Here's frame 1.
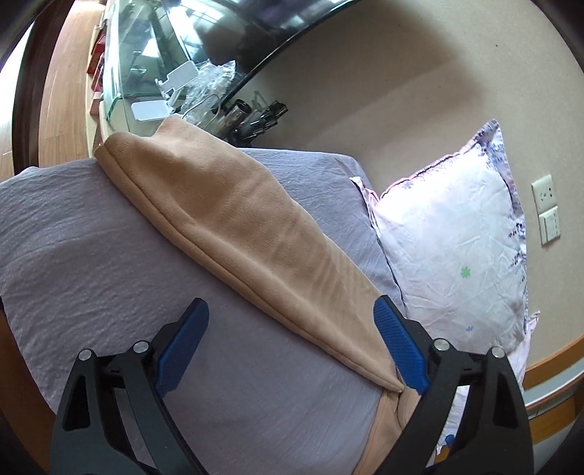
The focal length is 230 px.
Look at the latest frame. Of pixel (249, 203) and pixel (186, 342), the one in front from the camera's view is pixel (186, 342).
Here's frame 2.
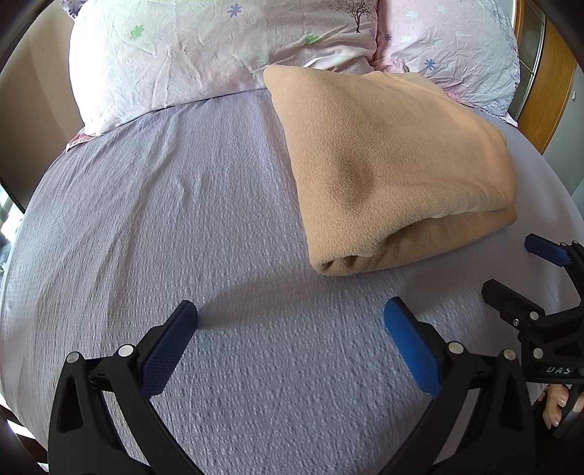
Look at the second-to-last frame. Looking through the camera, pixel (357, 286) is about 23 cm away.
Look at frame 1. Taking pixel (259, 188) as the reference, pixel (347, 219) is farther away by 14 cm.
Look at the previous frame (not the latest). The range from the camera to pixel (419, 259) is 32 cm.
